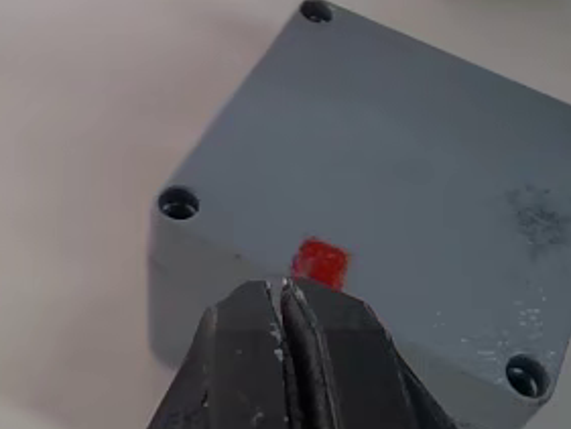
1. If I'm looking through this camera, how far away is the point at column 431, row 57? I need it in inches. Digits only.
7.1
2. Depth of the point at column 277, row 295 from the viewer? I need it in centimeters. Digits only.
13.7
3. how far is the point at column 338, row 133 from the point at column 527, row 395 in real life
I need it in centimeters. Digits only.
6.0
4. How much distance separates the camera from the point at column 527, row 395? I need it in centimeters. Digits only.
13.9
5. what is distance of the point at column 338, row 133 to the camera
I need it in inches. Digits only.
6.3
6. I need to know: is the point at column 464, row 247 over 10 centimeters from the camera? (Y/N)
Y.
